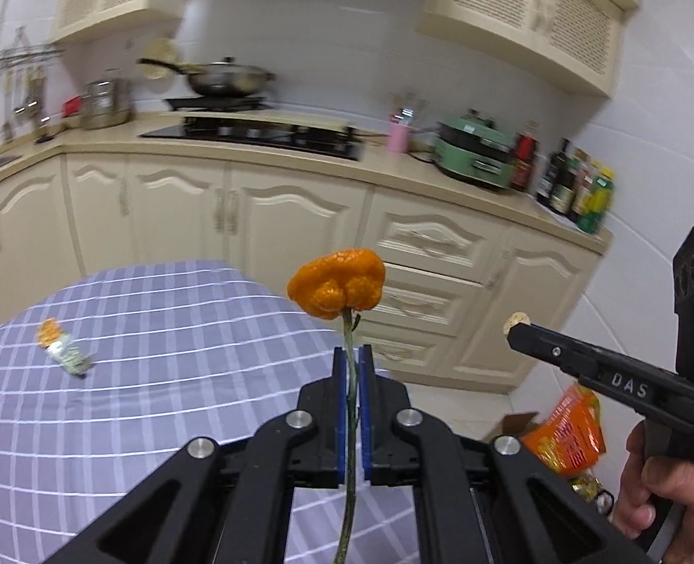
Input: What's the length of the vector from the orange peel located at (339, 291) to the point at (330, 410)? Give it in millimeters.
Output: Approximately 49 mm.
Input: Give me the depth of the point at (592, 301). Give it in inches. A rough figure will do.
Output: I'd say 33 in.
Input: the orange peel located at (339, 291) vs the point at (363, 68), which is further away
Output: The point at (363, 68) is the farther one.
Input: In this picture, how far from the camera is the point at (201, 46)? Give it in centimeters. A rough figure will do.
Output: Approximately 103 cm.
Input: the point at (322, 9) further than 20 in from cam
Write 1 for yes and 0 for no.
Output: 1
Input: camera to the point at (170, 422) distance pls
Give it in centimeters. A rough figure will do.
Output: 24 cm, roughly.
